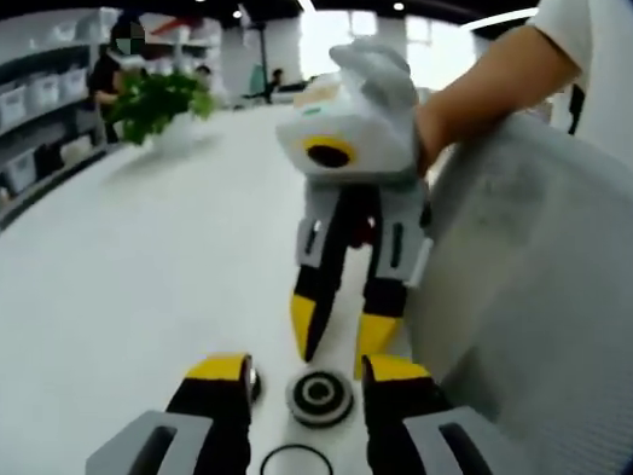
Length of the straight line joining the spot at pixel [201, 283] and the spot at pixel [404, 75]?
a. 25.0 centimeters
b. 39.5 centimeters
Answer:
a.
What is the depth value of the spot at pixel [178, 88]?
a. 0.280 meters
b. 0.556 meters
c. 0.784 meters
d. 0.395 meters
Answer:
b.
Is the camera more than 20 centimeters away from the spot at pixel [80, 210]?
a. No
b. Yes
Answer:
b.
